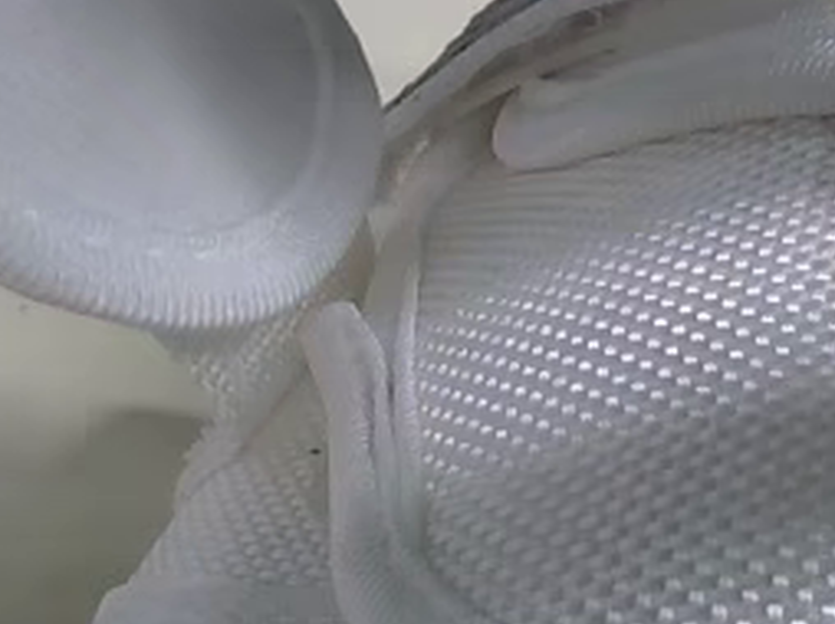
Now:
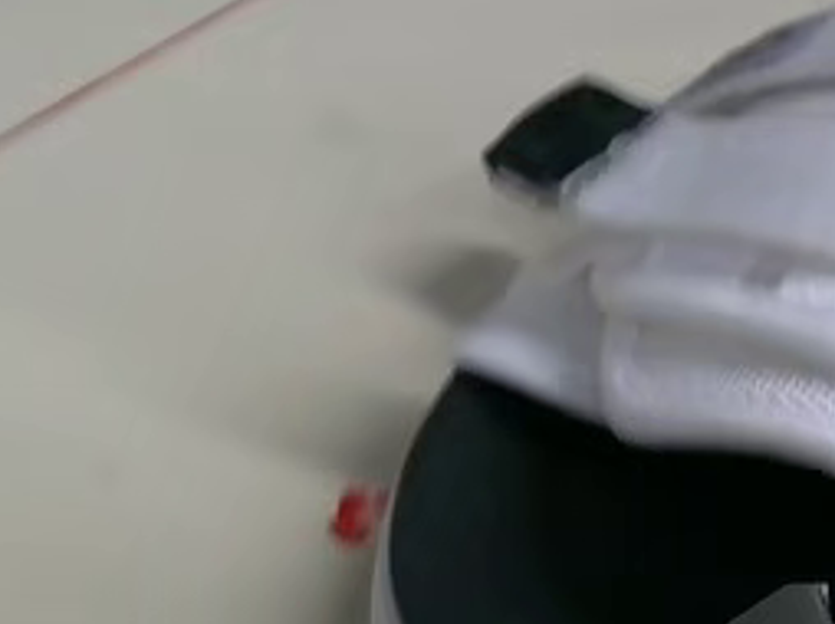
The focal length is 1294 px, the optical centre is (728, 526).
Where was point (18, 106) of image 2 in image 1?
out of view
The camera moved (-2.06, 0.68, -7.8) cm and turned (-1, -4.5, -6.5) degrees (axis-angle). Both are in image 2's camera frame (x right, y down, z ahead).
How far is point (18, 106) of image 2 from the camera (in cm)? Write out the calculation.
Same point in image 1: out of view, so can't triangulate
Estimated depth ≈ 28.3 cm
